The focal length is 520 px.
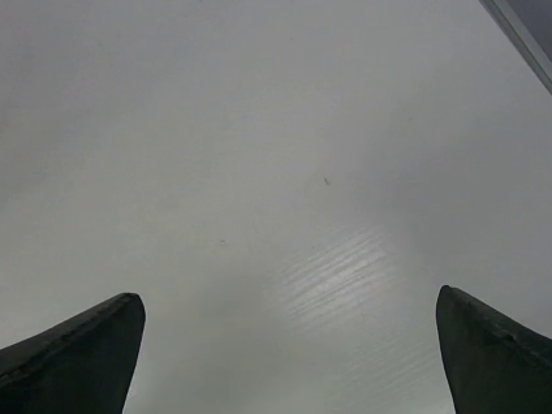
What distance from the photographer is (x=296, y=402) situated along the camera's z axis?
0.343 m

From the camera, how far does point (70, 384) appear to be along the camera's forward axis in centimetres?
10.5

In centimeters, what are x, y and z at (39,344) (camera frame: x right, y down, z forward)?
(-4.7, 2.8, 10.4)

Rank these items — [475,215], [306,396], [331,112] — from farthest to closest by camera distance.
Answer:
[331,112]
[475,215]
[306,396]

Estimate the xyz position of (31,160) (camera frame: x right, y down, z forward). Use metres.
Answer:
(-0.190, -0.036, 0.413)

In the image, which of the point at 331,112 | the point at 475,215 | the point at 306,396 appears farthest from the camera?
the point at 331,112

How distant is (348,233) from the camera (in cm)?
37.7

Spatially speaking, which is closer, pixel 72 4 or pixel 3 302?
pixel 3 302

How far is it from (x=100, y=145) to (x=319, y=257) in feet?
0.631

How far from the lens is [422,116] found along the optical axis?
402 millimetres

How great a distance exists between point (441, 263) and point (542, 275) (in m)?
0.073

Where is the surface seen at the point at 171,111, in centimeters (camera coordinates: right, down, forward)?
(-8.2, -7.5, 41.8)

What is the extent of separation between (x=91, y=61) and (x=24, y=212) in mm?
135

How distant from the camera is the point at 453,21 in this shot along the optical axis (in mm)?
426

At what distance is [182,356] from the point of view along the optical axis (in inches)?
14.12

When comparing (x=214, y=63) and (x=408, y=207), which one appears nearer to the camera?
(x=408, y=207)

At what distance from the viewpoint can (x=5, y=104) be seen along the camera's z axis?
0.430 meters

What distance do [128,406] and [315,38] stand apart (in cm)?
31.6

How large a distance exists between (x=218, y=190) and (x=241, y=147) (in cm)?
3.9

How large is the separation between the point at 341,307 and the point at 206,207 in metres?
0.125

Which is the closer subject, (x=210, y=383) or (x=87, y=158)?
(x=210, y=383)

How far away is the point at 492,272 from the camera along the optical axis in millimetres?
360

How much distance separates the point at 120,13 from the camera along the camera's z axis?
1.474 feet
